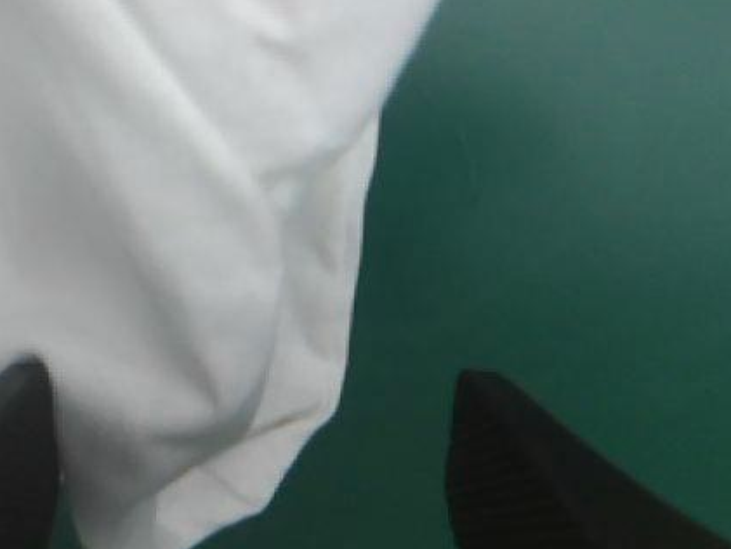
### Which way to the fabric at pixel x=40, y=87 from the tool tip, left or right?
Easy: left.

